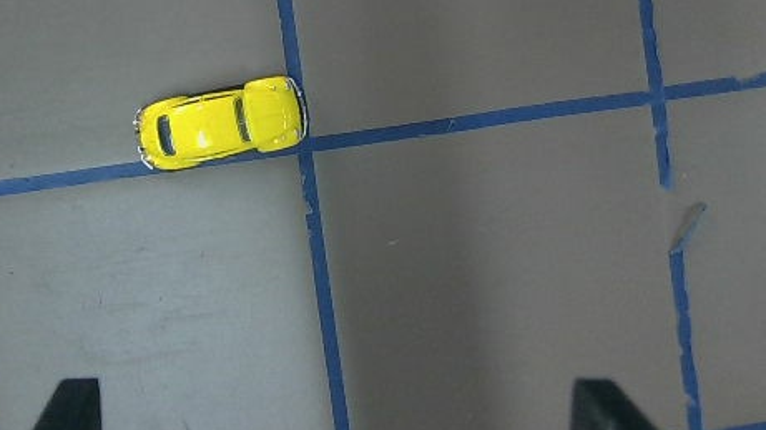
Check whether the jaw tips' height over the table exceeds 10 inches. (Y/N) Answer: Y.
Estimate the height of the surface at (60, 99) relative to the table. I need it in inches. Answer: 0.0 inches.
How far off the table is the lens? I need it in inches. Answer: 20.4 inches.
